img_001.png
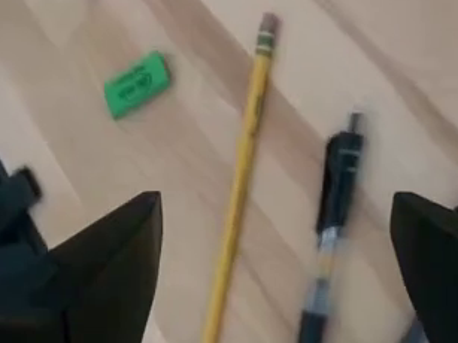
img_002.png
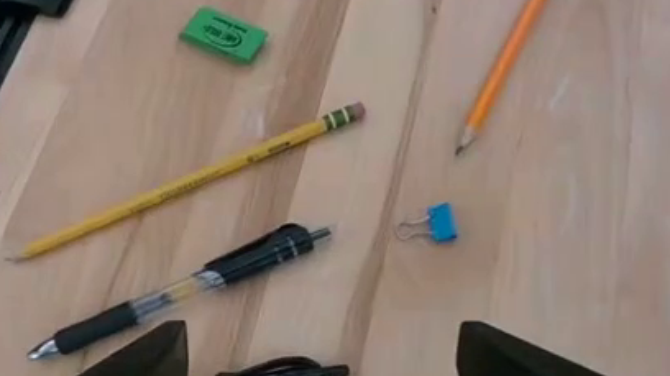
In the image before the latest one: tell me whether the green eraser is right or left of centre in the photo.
Left.
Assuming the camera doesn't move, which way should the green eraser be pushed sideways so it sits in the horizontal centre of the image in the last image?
Right.
